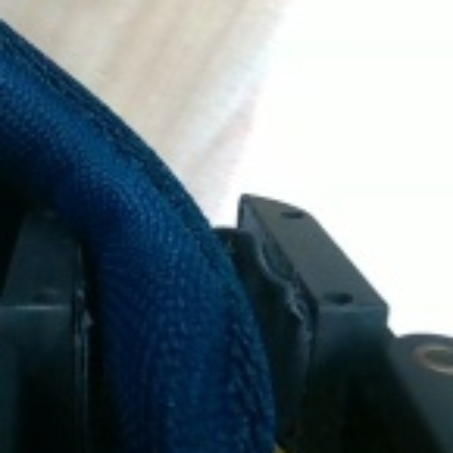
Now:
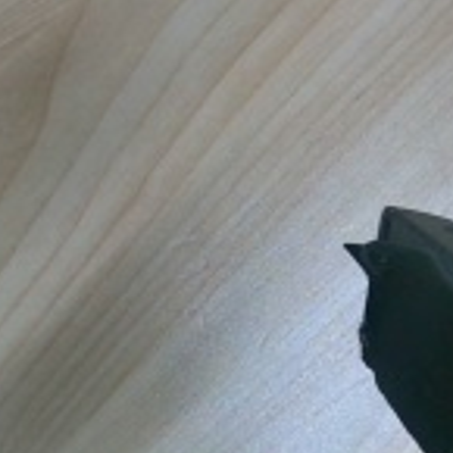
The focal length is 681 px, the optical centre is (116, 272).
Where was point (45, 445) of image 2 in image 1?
out of view
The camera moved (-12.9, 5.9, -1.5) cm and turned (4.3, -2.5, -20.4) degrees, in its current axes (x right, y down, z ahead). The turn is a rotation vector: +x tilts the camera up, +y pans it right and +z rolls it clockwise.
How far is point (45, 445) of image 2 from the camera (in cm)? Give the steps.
In image 1: out of view, so can't triangulate
Depth: about 17.4 cm
